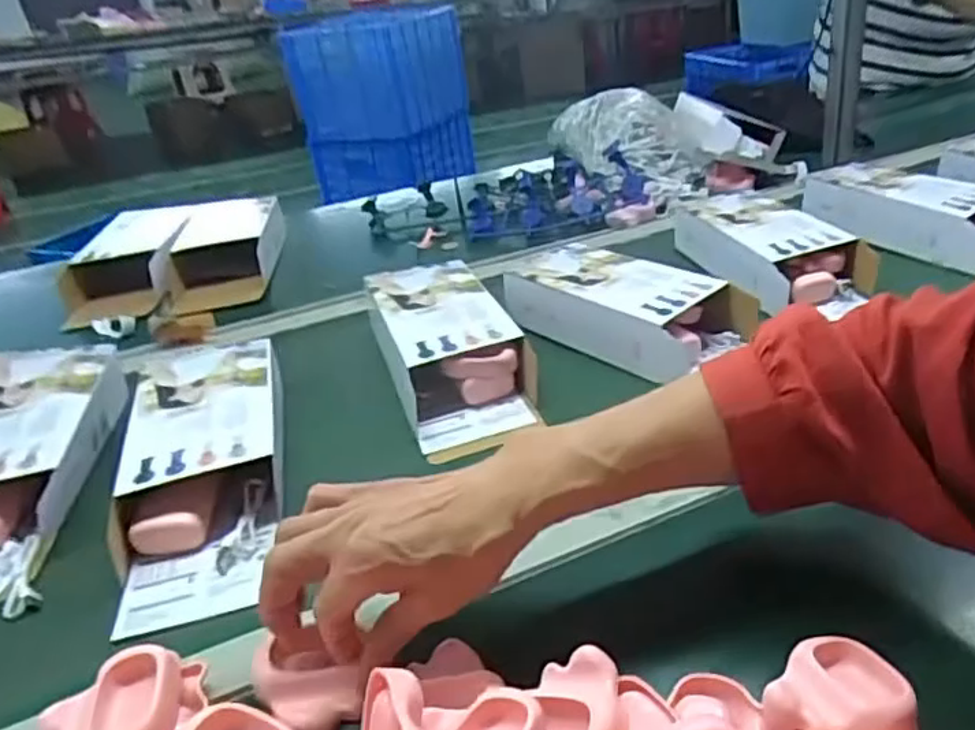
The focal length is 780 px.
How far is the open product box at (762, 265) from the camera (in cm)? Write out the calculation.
Edges: (675, 212), (865, 299)
Actual span ~ 21.2 cm
Span in the image = sqrt((865 - 675)**2 + (299 - 212)**2) = 209 px
Distance from the camera = focal length * actual span / span in the image = 780 * 21.2 / 209 = 79.1 cm
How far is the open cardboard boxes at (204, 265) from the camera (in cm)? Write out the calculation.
Edges: (60, 275), (282, 250)
Actual span ~ 26.0 cm
Span in the image = sqrt((282 - 60)**2 + (275 - 250)**2) = 223 px
Distance from the camera = focal length * actual span / span in the image = 780 * 26.0 / 223 = 90.9 cm
